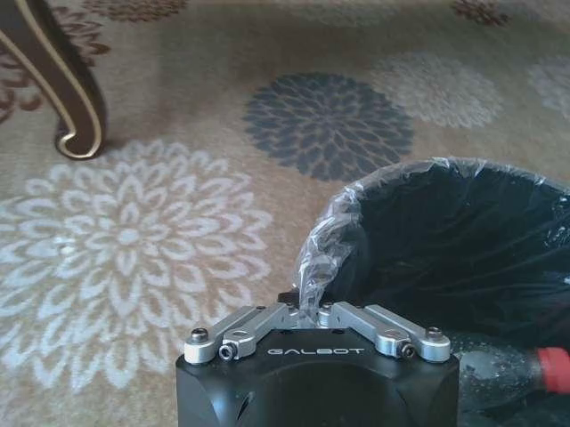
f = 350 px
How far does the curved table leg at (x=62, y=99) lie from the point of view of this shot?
0.546 m.
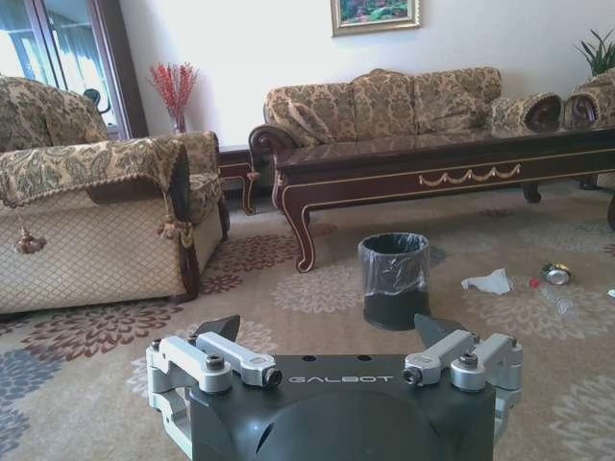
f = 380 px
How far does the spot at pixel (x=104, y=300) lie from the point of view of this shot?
1.541 m.
